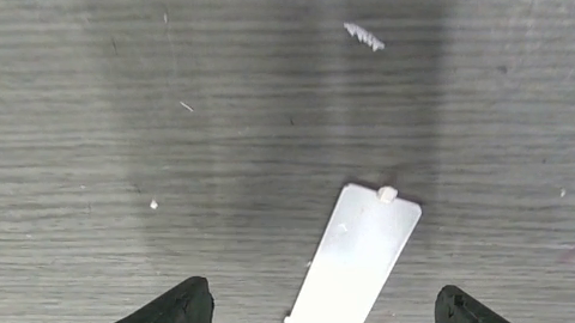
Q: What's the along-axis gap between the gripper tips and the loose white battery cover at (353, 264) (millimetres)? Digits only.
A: 14
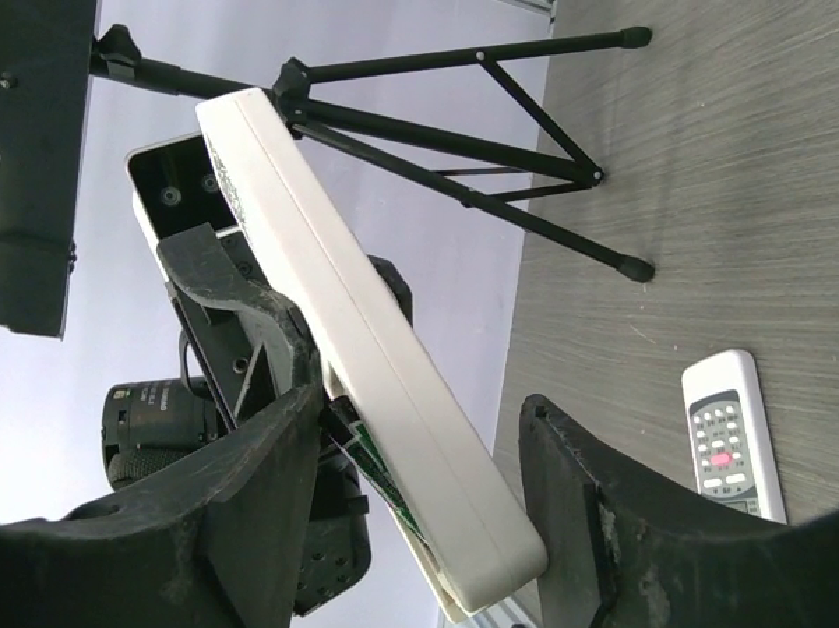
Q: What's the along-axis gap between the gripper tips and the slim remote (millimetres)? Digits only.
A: 110
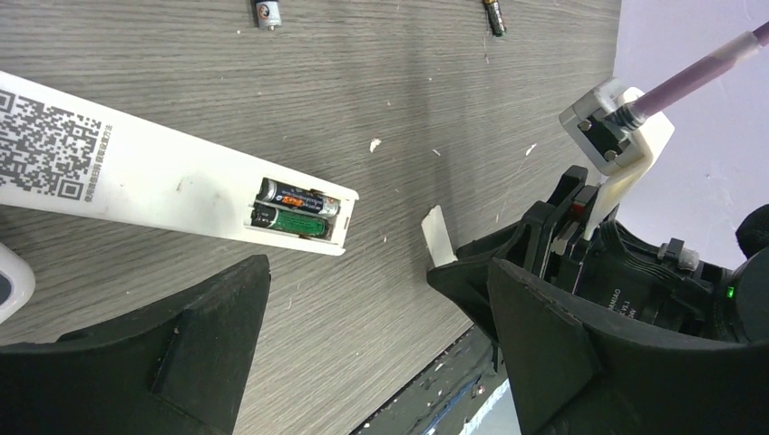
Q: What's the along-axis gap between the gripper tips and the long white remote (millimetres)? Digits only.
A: 16
